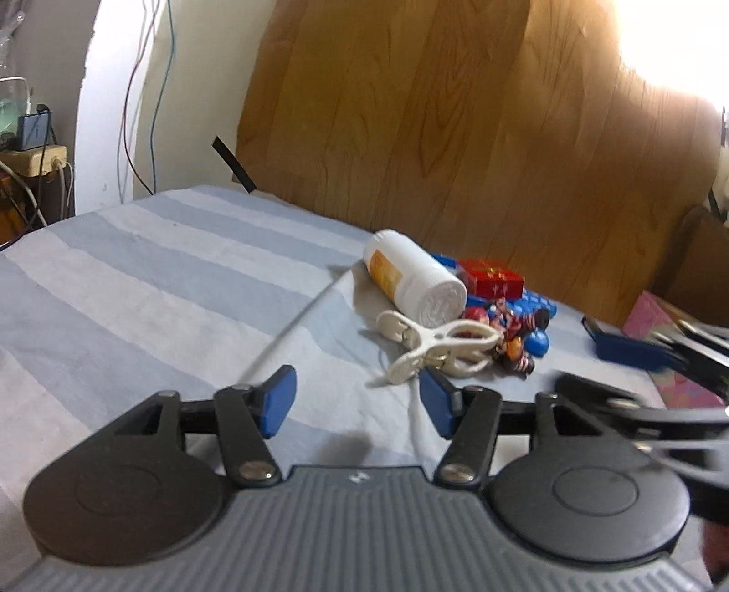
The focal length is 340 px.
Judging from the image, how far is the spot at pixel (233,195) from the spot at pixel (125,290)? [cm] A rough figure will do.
29 cm

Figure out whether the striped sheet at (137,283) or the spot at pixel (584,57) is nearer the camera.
The striped sheet at (137,283)

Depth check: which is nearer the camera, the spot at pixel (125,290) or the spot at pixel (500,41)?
The spot at pixel (125,290)

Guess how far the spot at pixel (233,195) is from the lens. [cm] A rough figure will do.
47 cm

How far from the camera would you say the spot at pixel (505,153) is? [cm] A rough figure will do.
39 cm

